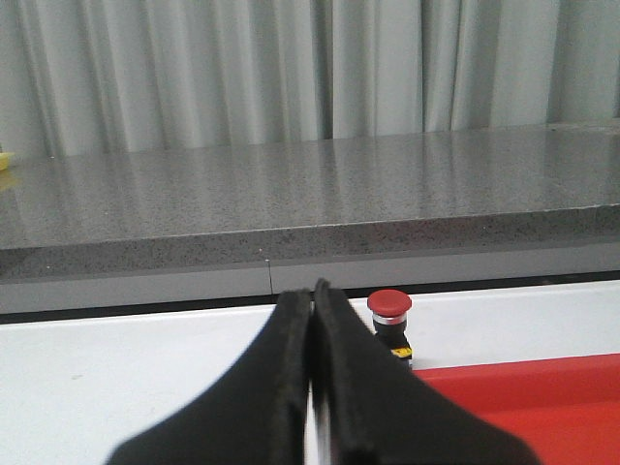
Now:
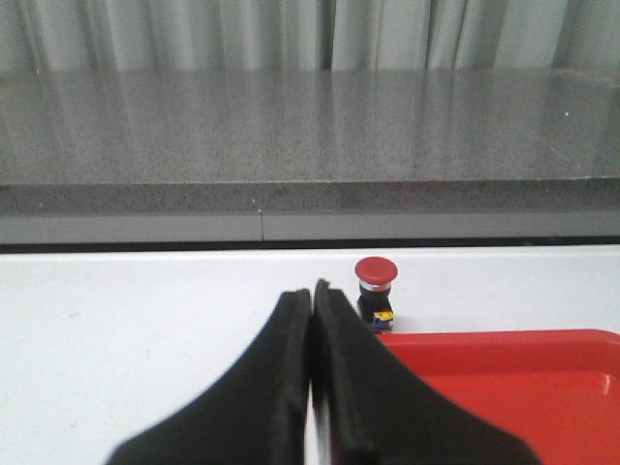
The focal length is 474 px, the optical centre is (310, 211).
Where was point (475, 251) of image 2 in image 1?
[492, 291]
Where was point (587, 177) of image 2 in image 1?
[596, 206]
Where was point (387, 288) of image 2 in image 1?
[402, 321]
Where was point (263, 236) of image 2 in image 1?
[272, 289]
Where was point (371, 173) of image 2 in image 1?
[377, 216]
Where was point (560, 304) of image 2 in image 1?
[589, 336]
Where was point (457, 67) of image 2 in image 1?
[454, 128]
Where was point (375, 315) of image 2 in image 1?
[392, 352]
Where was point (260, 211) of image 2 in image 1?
[267, 261]
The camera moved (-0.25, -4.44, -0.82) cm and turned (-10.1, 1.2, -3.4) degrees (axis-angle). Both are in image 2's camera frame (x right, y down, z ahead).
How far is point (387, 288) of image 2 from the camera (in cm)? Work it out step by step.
Match in image 1: (402, 321)
Lens distortion: small
With the camera's turn undone = (402, 321) rotated by (10.1, -1.2, 3.4) degrees = (385, 240)
Shift in y = 240 - 288 = -48 px
Pixels from centre = 240 - 211 = 29 px
Depth = (focal length · move down - pixels from centre · move ahead) / shift = (474 · (-4.44) - 29 · (-0.82)) / (-48) = (-2104.56 - (-23.78)) / (-48) = -2080.78 / (-48) = 43.3 cm
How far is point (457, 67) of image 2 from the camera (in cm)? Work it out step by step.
Match in image 1: (454, 128)
Lens distortion: small
With the camera's turn undone = (454, 128) rotated by (10.1, -1.2, 3.4) degrees = (457, 48)
Shift in y = 48 - 67 = -19 px
Pixels from centre = 48 - 211 = -163 px
Depth = (focal length · move down - pixels from centre · move ahead) / shift = (474 · (-4.44) - (-163) · (-0.82)) / (-19) = (-2104.56 - 133.66) / (-19) = -2238.22 / (-19) = 117.8 cm
